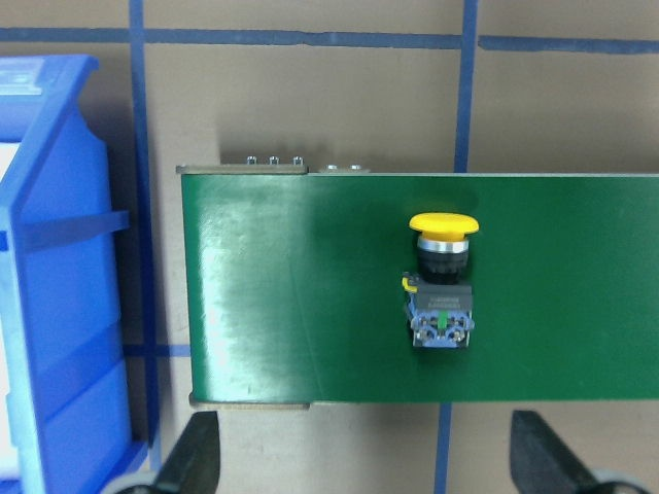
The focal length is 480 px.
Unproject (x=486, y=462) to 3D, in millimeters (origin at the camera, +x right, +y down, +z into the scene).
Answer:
(129, 184, 403)

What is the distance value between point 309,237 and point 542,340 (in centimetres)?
16.9

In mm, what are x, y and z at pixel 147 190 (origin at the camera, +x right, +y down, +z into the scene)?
(-143, -42, 366)

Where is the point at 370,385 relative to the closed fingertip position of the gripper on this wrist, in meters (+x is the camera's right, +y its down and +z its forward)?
(0.012, 0.035, 0.160)

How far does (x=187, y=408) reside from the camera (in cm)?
39.5

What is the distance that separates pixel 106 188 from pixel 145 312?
102 mm

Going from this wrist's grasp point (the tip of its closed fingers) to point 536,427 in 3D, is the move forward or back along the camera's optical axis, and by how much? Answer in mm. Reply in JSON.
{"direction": "back", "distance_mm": 29}

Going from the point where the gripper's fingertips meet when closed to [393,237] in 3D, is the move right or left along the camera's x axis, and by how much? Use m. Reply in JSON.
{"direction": "right", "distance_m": 0.027}

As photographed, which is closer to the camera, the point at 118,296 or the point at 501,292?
the point at 501,292

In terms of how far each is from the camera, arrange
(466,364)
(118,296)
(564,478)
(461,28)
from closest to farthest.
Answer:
(564,478)
(466,364)
(461,28)
(118,296)

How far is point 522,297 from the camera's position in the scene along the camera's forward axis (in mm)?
312

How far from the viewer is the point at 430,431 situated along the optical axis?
15.68 inches

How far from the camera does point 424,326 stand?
29.6 centimetres

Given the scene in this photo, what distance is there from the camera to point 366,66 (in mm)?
351

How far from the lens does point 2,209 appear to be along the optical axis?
233 millimetres

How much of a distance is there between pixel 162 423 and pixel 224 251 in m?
0.186

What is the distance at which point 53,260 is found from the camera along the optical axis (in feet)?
0.924

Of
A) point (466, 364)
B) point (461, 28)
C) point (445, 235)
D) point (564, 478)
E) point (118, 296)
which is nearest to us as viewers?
point (564, 478)

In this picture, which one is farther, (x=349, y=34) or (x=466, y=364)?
(x=349, y=34)

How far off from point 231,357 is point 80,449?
0.384ft

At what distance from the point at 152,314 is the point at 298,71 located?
221mm

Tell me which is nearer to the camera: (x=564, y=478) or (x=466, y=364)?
(x=564, y=478)

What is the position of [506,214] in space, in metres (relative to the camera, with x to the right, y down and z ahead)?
(0.109, -0.020, 0.303)

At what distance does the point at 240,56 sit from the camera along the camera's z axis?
13.79 inches

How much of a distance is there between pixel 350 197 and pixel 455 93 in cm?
12.7

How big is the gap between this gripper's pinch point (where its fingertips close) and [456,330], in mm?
151

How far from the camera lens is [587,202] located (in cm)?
30.2
